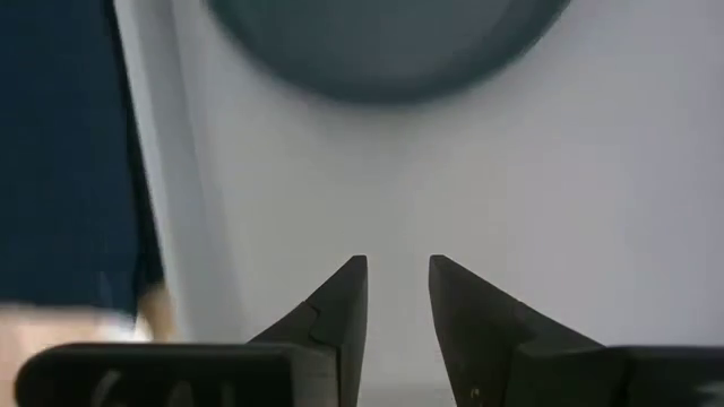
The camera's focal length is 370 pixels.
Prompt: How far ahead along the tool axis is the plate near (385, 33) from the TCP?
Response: 11.8 cm

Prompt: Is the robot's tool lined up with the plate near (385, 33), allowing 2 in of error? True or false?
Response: false

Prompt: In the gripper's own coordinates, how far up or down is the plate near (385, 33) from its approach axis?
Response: up 7.3 cm

